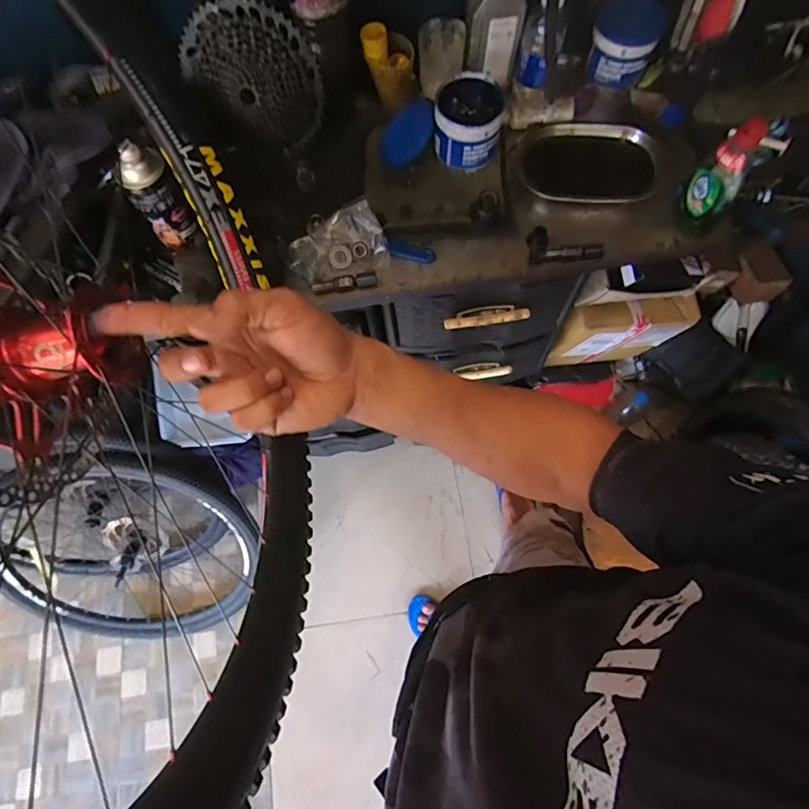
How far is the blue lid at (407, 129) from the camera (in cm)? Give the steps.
Endpoints: (432, 105), (384, 161)
Real size ≈ 11.7 cm
Apparent size = √((432 - 384)² + (161 - 105)²) = 74 px
Focal length ≈ 490 px
Depth = focal length · real size / apparent size = 490 · 11.7 / 74 = 77.5 cm
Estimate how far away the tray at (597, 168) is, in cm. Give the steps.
Endpoints: (520, 163), (657, 163)
Real size ≈ 21.0 cm
Apparent size = 657 - 520 = 137 px
Depth = focal length · real size / apparent size = 490 · 21.0 / 137 = 75.1 cm
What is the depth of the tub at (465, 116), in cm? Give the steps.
Endpoints: (469, 72), (469, 172)
Real size ≈ 15.2 cm
Apparent size = 172 - 72 = 100 px
Depth = focal length · real size / apparent size = 490 · 15.2 / 100 = 74.5 cm
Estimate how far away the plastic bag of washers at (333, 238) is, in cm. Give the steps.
Endpoints: (292, 270), (381, 225)
Real size ≈ 14.5 cm
Apparent size = √((381 - 292)² + (270 - 225)²) = 100 px
Depth = focal length · real size / apparent size = 490 · 14.5 / 100 = 71.0 cm
